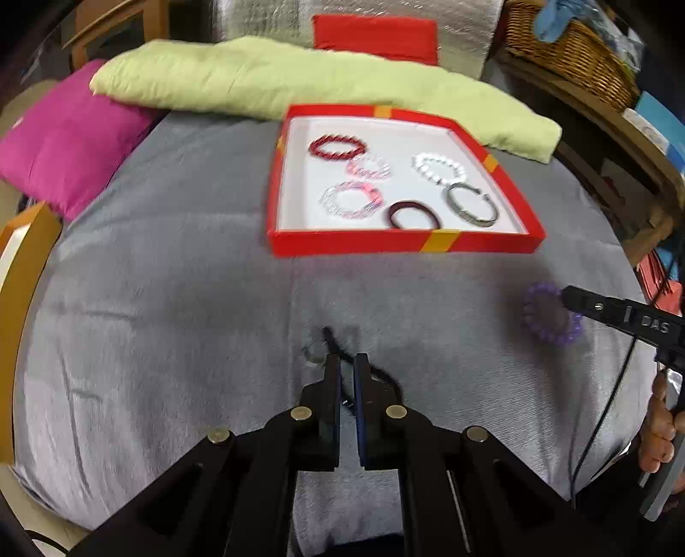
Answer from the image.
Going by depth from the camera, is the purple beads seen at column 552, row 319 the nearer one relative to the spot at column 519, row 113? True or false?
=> True.
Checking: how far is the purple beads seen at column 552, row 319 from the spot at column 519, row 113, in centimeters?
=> 42.7
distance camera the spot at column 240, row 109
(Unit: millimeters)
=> 293
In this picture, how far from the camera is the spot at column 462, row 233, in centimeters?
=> 19.2
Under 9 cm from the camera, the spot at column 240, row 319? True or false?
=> False.
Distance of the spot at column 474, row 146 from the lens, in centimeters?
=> 30.0
